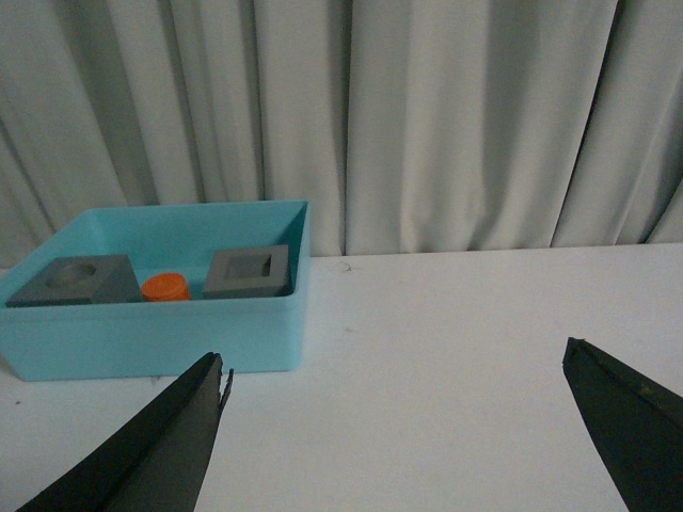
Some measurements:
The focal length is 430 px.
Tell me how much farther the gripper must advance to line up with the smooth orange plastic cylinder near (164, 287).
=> About 30.5 centimetres
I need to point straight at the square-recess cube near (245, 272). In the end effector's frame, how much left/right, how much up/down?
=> Left: 11.8 centimetres and down: 18.3 centimetres
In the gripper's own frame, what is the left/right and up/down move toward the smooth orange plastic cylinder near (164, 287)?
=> Left: 20.0 centimetres and down: 18.4 centimetres
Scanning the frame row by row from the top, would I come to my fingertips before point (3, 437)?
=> Yes
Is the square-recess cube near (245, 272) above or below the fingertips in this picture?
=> Above
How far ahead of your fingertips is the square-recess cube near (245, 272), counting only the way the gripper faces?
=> About 33.5 centimetres
